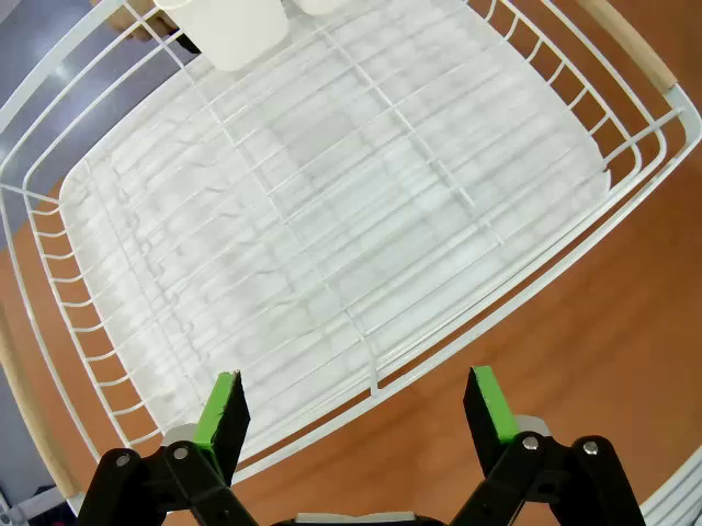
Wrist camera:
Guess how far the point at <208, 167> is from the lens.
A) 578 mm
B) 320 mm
B
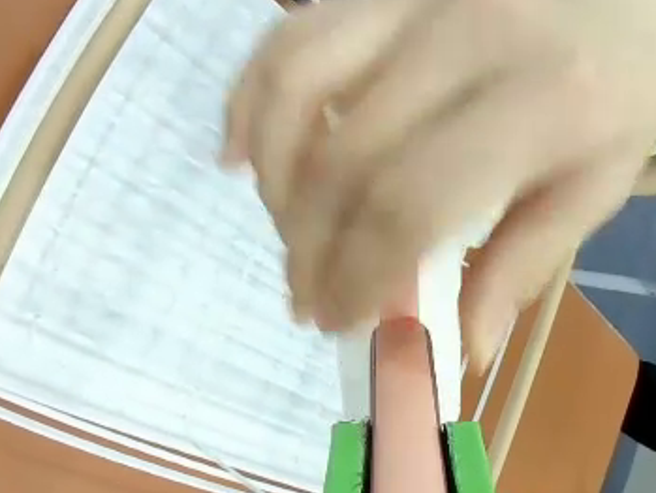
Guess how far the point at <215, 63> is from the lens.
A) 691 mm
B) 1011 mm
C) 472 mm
C
